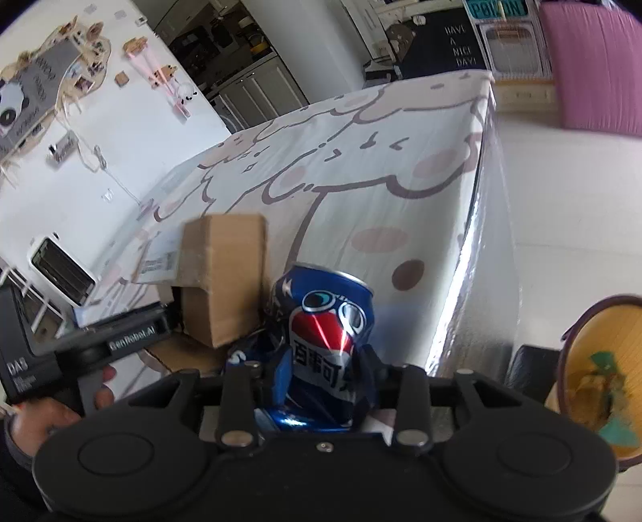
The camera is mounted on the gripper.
### Distance of the dented blue can seen at [329, 333] from the lens, in cm? Format: JSON
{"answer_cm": 12.5}

### Distance of the spot at [562, 247] from the lens, in cm? Format: JSON
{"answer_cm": 87.0}

### Distance of the spot at [353, 425] from the lens, in cm? Format: JSON
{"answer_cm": 12.1}

### Distance of the spot at [303, 111] from the lens, in cm? Format: JSON
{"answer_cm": 60.2}

